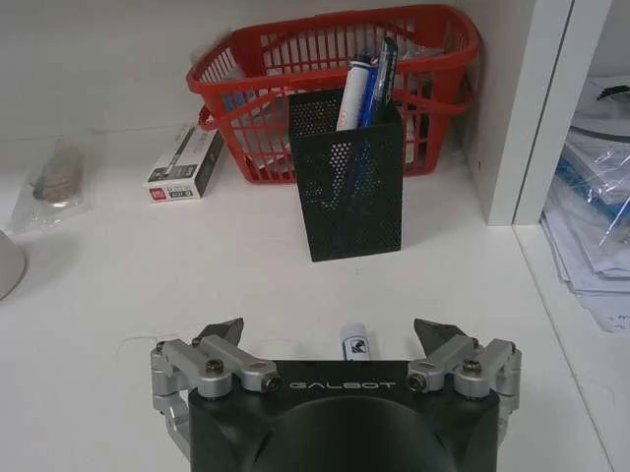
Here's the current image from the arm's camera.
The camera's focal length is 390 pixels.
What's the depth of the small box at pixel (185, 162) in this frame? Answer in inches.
16.3 inches.
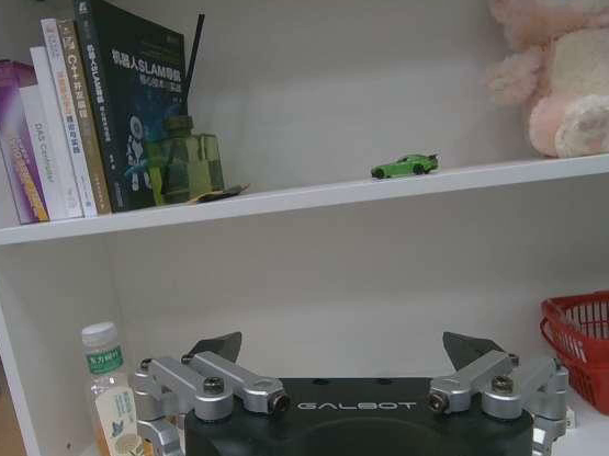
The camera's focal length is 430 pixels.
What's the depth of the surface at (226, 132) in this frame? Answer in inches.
28.0 inches.
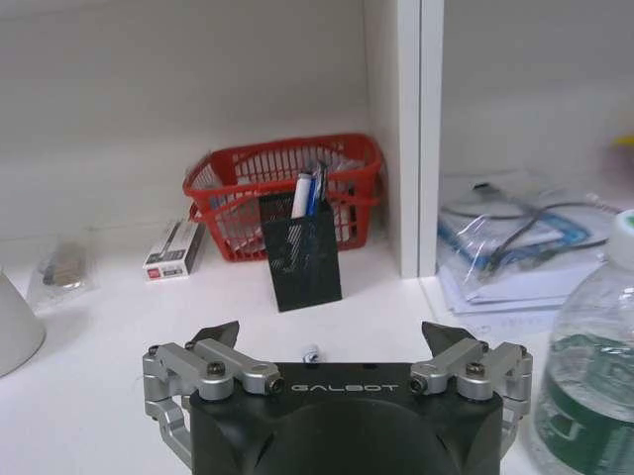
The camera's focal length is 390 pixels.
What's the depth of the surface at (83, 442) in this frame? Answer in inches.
12.3 inches.
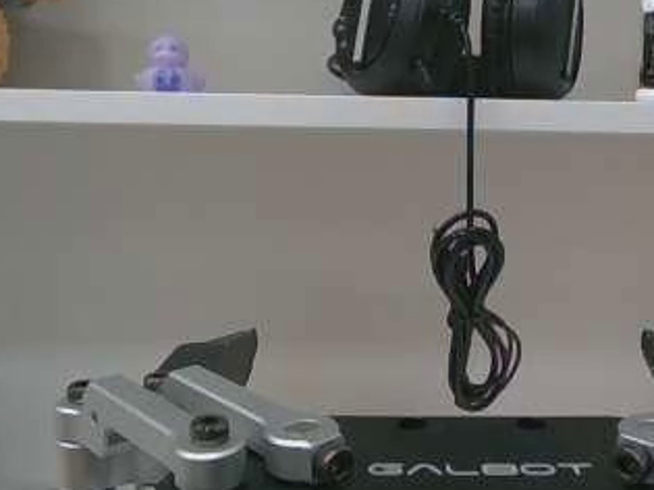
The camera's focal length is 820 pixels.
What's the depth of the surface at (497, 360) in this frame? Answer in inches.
19.1 inches.
